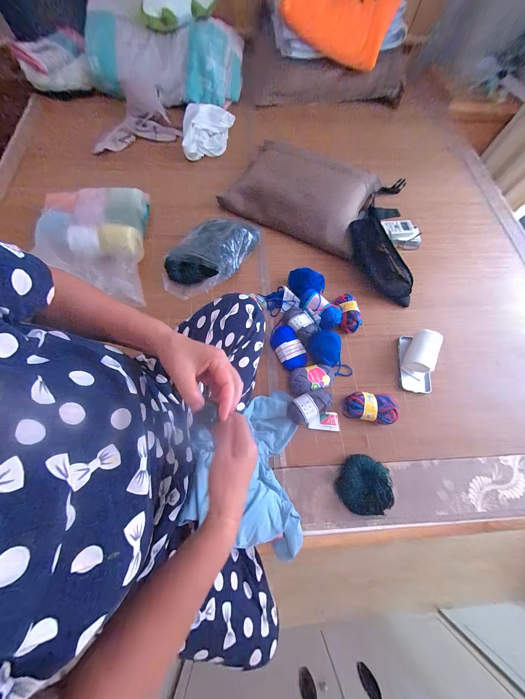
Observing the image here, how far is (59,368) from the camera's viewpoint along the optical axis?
0.757 ft

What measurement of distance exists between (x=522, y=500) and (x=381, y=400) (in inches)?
14.00

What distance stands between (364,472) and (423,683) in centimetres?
59.8

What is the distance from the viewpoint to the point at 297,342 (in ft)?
1.854

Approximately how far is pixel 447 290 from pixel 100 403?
2.985 feet

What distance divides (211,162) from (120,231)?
510 millimetres

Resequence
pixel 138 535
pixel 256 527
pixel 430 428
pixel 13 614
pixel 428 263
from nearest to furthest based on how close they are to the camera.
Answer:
pixel 13 614 → pixel 138 535 → pixel 256 527 → pixel 430 428 → pixel 428 263

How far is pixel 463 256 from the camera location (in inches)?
29.85

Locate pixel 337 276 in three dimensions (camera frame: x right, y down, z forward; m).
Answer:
(0.234, -0.228, 0.694)

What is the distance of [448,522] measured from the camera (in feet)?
1.527

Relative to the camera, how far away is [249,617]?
1.286 feet

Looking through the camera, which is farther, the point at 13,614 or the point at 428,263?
the point at 428,263

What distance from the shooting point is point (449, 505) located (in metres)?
0.474

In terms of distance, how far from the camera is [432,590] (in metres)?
0.785

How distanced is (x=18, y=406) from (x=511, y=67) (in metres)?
2.645

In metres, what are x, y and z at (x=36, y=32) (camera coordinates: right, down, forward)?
(-0.952, -1.337, 0.936)

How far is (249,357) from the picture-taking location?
18.00 inches

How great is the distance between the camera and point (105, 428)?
0.793ft

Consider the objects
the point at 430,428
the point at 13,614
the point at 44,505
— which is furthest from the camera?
the point at 430,428

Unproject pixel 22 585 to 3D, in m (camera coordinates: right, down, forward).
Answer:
(-0.170, 0.167, 0.157)

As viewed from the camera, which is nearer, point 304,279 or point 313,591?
point 304,279

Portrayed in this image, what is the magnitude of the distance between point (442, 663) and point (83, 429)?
106.8cm

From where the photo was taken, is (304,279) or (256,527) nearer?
(256,527)
